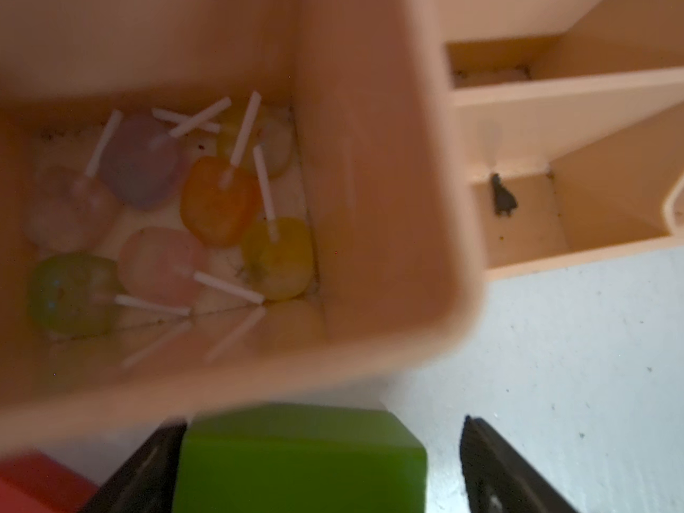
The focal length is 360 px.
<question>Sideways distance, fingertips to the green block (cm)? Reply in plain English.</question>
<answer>Probably 0.5 cm left.</answer>
